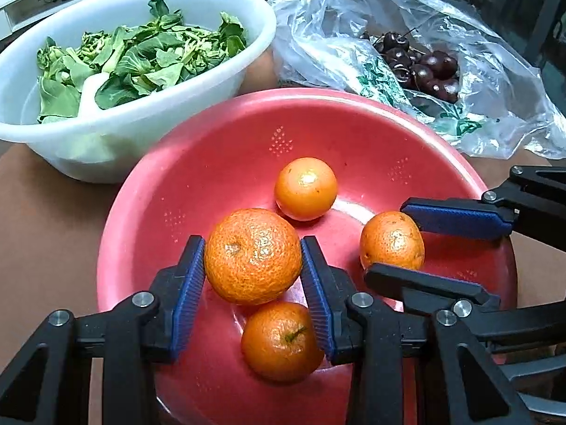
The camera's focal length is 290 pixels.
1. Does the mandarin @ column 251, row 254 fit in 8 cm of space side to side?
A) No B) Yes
B) Yes
